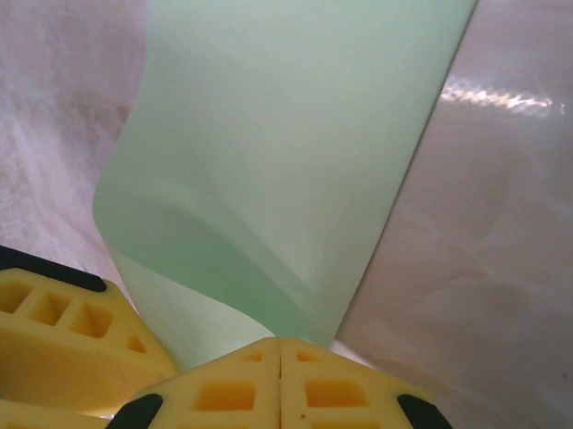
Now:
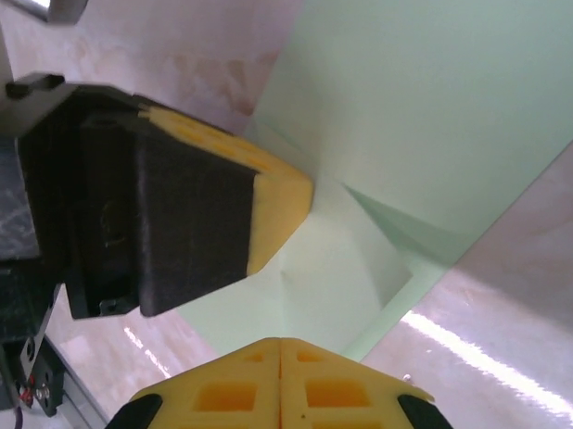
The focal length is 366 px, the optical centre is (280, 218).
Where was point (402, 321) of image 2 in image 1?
hidden
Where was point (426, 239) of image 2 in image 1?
[312, 295]
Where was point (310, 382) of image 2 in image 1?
on the gripper
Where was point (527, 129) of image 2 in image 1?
[380, 163]
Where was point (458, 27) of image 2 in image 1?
[289, 45]
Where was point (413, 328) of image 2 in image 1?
hidden
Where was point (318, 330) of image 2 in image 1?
hidden
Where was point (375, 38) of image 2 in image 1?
[219, 68]
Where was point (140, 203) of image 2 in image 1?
out of view
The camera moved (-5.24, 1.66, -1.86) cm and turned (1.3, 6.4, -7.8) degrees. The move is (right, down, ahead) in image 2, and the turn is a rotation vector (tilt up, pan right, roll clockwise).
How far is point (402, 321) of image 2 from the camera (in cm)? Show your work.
In image 1: hidden, so can't triangulate
Depth ≈ 12.6 cm
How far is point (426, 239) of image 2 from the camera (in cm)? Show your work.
In image 1: (312, 295)
Lens distortion: small
With the camera's turn undone = (312, 295) rotated by (-1.3, -6.4, 7.8) degrees = (260, 304)
Shift in x = 260 - 426 = -166 px
Pixels from centre = 260 - 280 = -20 px
Depth = (focal length × move right - pixels from centre × move ahead) / shift = (366 × (-5.24) - (-20) × (-1.86)) / (-166) = (-1917.84 - 37.2) / (-166) = -1955.04 / (-166) = 11.8 cm
